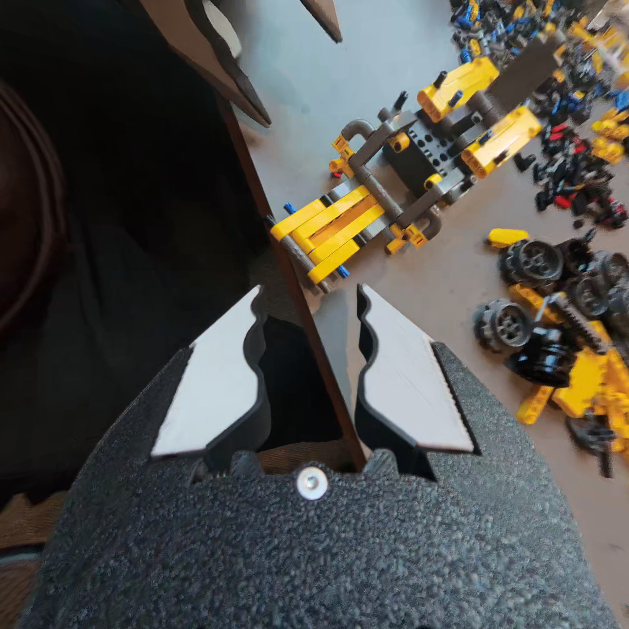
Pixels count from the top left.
The estimated depth of the spot at pixel (412, 194) from the camera is 8 inches.
The estimated depth of the spot at pixel (210, 192) from the camera is 12 inches.
The estimated depth of the spot at pixel (13, 170) from the camera is 7 inches.
The estimated depth of the spot at pixel (236, 310) from the camera is 4 inches.
The estimated depth of the spot at pixel (92, 558) from the camera is 2 inches.
The estimated depth of the spot at pixel (461, 335) from the camera is 7 inches.
From where the picture was taken, the spot at pixel (12, 547) is about 22 inches away.
